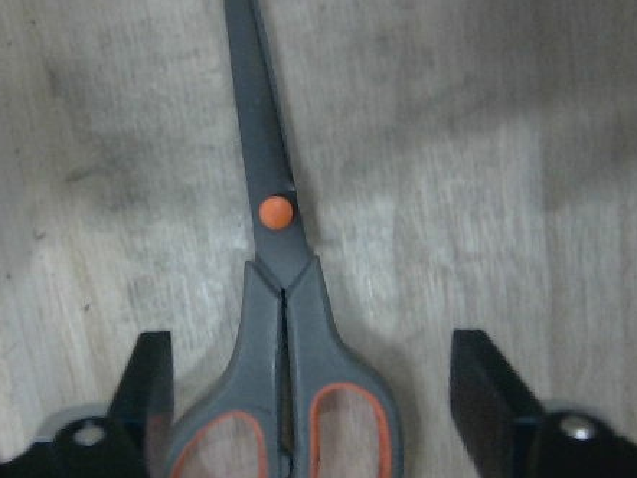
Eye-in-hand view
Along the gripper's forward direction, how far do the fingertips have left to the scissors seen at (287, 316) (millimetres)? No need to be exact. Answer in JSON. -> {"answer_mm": 43}
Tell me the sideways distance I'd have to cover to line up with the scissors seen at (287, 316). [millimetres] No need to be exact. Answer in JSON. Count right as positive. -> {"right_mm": -6}
